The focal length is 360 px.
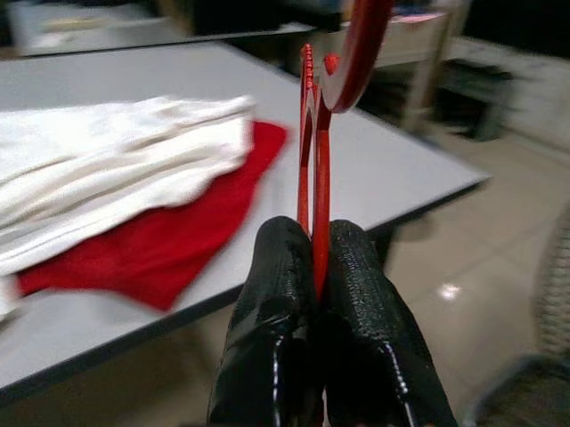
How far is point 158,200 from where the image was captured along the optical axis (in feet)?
0.964

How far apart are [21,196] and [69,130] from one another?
0.129 meters

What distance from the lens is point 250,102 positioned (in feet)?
1.513

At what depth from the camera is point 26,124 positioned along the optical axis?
398 millimetres

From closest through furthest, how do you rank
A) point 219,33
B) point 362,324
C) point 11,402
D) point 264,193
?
1. point 362,324
2. point 11,402
3. point 264,193
4. point 219,33

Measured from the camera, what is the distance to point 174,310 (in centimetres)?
22.2

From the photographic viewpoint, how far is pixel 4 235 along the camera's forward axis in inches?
9.88

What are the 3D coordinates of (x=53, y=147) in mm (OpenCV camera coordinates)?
(-234, -63, 359)

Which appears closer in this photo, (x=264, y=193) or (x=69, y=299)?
(x=69, y=299)

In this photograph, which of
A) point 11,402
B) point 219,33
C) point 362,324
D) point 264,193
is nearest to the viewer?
point 362,324

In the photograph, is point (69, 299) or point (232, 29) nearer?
point (69, 299)

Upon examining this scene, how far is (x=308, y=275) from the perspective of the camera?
0.223 ft

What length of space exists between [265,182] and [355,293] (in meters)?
0.276

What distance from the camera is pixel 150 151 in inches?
14.15

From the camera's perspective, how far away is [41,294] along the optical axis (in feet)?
0.743

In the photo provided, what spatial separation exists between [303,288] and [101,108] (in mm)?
466

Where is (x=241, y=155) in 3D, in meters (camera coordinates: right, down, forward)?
(-0.043, -0.055, 0.363)

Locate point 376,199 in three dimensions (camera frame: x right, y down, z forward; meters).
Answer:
(0.080, -0.009, 0.312)

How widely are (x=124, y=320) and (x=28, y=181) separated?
0.182m

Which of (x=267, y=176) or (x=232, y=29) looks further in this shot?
(x=232, y=29)

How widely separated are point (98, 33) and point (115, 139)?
62.1 cm

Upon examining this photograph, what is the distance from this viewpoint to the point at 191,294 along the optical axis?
0.233 m
